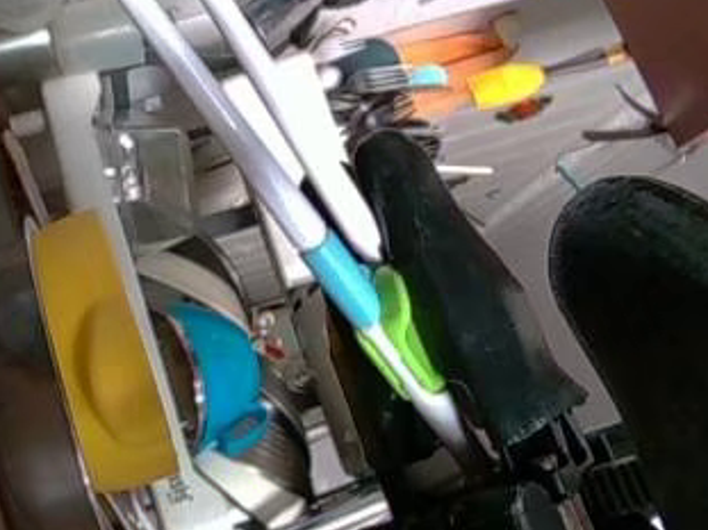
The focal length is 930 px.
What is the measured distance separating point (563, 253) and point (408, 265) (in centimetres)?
8.3

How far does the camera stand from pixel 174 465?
33.5 centimetres

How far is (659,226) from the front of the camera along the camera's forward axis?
0.09 m

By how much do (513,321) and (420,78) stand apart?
2.428ft

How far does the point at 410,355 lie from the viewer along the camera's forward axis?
0.603ft

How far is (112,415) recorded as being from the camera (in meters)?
0.30

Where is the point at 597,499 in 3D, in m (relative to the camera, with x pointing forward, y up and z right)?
(0.187, -0.044, 0.046)

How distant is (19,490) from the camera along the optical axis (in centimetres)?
29.6

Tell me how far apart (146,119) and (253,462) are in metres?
0.35

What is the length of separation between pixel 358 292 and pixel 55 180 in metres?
0.76

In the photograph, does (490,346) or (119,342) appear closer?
(490,346)

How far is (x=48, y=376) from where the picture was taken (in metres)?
0.30

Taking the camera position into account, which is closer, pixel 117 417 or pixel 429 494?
pixel 429 494

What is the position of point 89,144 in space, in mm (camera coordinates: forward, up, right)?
(847, 115, -252)

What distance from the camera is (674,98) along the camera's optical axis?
113.3 cm

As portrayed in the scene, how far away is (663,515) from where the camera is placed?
92mm

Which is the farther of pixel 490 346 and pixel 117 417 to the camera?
pixel 117 417

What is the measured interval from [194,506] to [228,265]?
10.75 inches

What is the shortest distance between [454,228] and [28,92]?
0.76 meters

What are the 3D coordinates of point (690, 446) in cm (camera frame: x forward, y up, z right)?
(8.6, -1.6, 2.9)

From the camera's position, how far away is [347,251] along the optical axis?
185 mm
